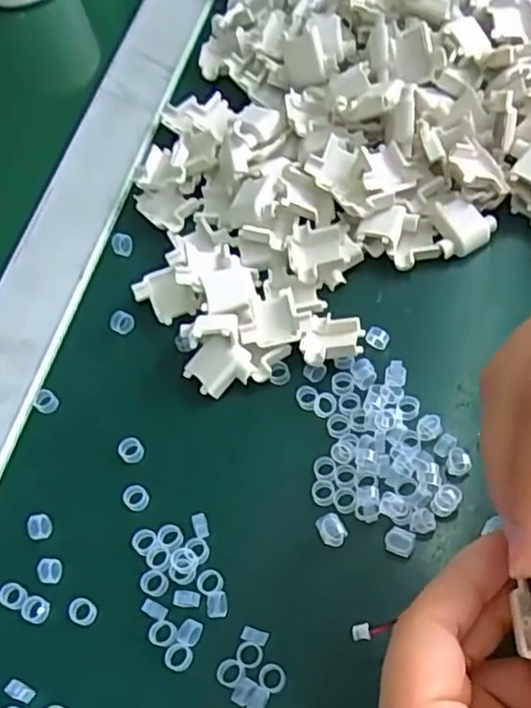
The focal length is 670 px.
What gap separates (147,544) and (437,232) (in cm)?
18.7

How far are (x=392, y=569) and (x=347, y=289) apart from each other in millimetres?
130

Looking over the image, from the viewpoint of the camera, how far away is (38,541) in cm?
25.6

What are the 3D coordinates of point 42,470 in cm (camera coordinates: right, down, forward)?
(-8.8, 4.8, 27.7)

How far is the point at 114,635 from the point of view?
9.08 inches

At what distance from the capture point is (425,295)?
0.979 feet

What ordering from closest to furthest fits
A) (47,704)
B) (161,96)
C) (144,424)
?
(47,704) → (144,424) → (161,96)

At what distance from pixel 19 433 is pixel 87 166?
154 mm

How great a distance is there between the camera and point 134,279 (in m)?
0.322

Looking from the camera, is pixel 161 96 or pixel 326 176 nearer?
pixel 326 176

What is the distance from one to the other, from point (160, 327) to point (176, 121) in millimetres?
126

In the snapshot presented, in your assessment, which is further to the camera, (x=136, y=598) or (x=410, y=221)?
(x=410, y=221)

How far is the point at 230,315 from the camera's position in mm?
297

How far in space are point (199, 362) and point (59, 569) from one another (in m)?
0.098

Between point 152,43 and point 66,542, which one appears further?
point 152,43

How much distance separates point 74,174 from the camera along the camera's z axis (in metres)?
0.375

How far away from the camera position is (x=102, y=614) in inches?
9.28

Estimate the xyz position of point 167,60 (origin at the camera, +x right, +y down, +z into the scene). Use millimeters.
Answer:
(-50, -154, 419)

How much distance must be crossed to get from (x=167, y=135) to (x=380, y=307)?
154mm

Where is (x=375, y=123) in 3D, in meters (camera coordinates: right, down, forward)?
(0.053, -0.105, 0.341)

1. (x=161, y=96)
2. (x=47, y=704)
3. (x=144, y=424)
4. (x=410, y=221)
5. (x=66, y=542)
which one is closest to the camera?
(x=47, y=704)

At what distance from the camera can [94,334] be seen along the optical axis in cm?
31.1

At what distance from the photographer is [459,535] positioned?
230 mm
